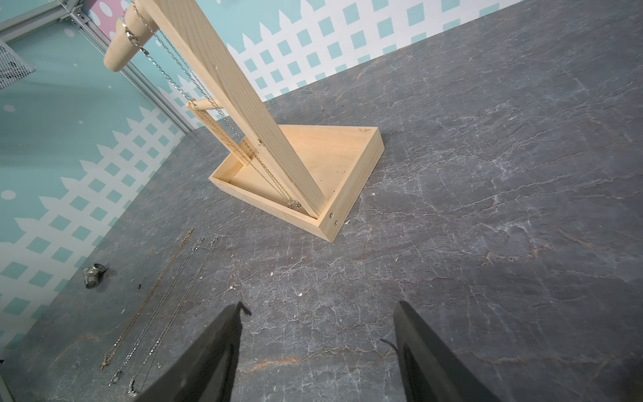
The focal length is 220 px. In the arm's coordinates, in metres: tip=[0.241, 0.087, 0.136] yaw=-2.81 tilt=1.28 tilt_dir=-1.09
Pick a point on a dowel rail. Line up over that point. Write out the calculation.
Dowel rail: at (122, 45)
Spot straight below the gripper: (389, 375)
Gap right in the picture ≈ -0.135 m
Gap up in the picture ≈ 0.194 m
Picture right, in the arm's axes = (cos(yaw), sin(yaw)) = (cos(-2.81), sin(-2.81)) = (-0.946, -0.326)
Picture up, in the arm's axes = (-sin(yaw), cos(yaw)) = (0.326, -0.946)
Move = gap right × picture right + gap up × picture up = -0.135 × (-0.946, -0.326) + 0.194 × (0.326, -0.946) = (0.191, -0.140) m
Goal = tip + move = (0.241, 0.087) + (0.191, -0.140) = (0.432, -0.053) m
Length of the move = √(0.191² + (-0.140)²) = 0.237 m
Lined up before moving (within 0.02 m)? 0.237 ≥ 0.02, so no
